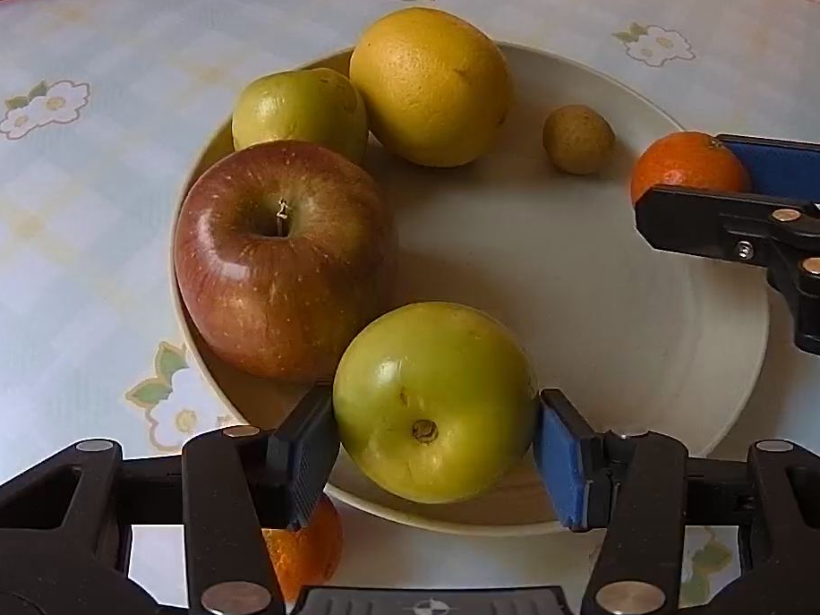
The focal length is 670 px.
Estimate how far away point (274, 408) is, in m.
0.159
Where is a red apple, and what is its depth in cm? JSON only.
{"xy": [281, 256], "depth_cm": 14.9}
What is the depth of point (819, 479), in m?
0.079
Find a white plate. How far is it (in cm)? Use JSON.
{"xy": [626, 345], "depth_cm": 19.8}
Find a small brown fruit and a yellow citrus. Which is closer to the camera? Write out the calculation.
Small brown fruit: pixel (578, 140), depth ~ 22.8 cm
Yellow citrus: pixel (433, 86), depth ~ 20.3 cm
Depths: 20.3 < 22.8
Closer: yellow citrus
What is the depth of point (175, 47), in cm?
27.5
